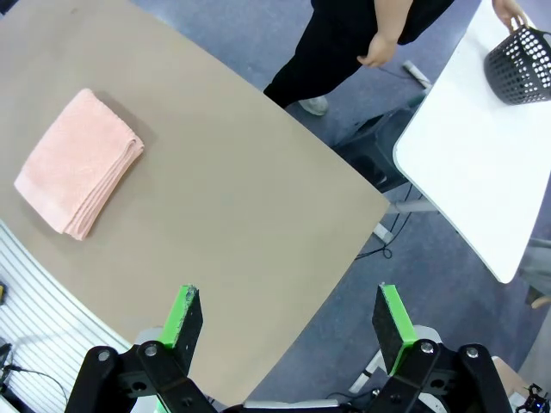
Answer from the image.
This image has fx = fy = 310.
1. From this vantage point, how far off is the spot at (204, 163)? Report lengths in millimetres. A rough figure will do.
620
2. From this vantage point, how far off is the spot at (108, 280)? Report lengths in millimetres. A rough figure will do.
574
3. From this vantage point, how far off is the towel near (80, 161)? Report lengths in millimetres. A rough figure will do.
517
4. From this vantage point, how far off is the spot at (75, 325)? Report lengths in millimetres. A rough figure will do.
678
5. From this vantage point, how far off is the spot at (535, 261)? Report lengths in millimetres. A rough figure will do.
1683
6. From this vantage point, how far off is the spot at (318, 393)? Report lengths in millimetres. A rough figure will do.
1593
